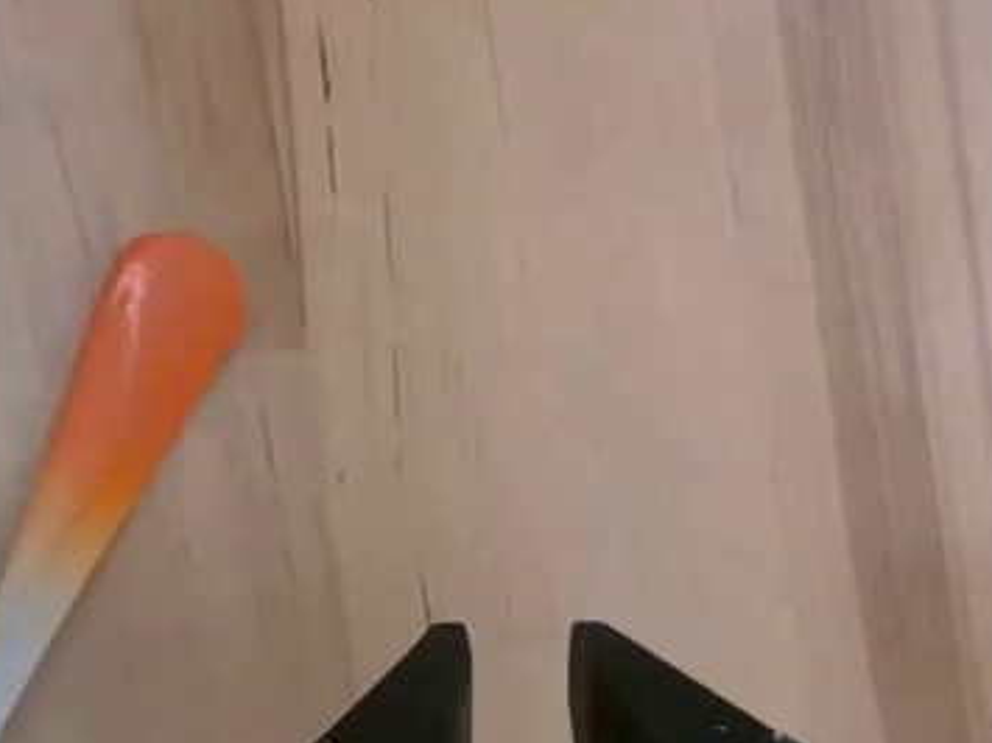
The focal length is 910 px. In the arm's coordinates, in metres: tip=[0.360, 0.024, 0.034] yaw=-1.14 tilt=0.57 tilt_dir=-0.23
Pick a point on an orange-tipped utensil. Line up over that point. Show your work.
Orange-tipped utensil: at (163, 328)
Where the gripper would land: (407, 630)
Gap right in the picture: about -0.041 m
Gap up in the picture: about 0.047 m
Picture right, in the arm's axes = (cos(yaw), sin(yaw)) = (cos(-1.14), sin(-1.14)) = (0.418, -0.909)
Picture up, in the arm's axes = (-sin(yaw), cos(yaw)) = (0.909, 0.418)
Move = gap right * picture right + gap up * picture up = -0.041 * (0.418, -0.909) + 0.047 * (0.909, 0.418) = (0.026, 0.057) m
New position = tip + move = (0.360, 0.024) + (0.026, 0.057) = (0.386, 0.081) m
Length of the move = sqrt(0.026^2 + 0.057^2) = 0.063 m
Already lined up (within 0.02 m)? 0.063 >= 0.02, so no
